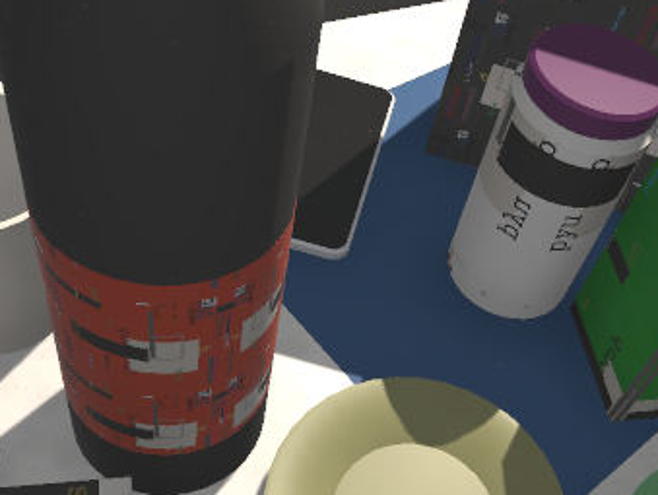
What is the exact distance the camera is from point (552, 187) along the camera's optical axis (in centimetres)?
40.6

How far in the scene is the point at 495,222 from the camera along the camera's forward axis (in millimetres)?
440

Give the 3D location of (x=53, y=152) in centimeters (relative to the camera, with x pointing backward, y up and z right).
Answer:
(-24.9, 2.5, -7.3)

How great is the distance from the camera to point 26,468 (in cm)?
40.1

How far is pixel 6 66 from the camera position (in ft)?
0.79

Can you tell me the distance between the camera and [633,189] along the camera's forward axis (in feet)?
1.77

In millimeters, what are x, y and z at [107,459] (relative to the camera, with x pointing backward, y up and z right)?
(-385, -90, -94)

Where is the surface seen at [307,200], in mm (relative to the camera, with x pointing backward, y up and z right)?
(-513, 26, -12)

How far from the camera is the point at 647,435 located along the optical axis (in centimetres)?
45.0

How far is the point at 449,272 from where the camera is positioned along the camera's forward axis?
504 millimetres

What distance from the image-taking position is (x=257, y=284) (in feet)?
1.00

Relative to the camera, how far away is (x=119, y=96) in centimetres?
22.5
